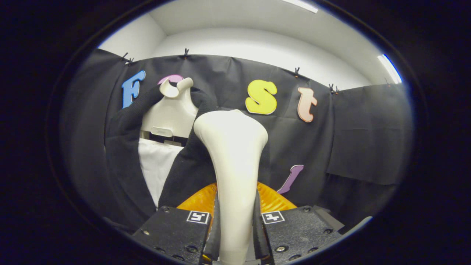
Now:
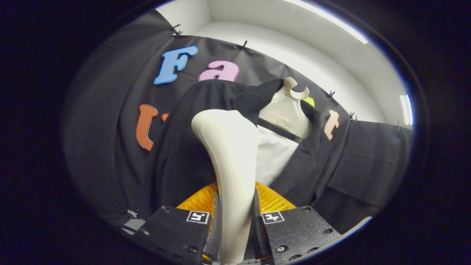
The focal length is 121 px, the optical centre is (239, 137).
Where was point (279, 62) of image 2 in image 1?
[224, 56]
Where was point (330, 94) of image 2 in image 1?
[295, 71]
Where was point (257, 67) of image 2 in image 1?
[202, 70]
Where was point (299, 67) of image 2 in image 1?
[249, 55]
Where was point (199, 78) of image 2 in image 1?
hidden
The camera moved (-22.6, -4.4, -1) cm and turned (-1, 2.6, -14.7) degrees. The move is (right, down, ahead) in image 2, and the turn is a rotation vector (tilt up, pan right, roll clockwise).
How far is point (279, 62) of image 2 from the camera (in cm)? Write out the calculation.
Match in image 1: (224, 56)
Lens distortion: too large to triangulate
Depth by eye ~ 59.2 cm
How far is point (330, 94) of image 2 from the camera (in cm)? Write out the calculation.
Match in image 1: (295, 71)
Lens distortion: too large to triangulate
Depth by eye ~ 69.6 cm
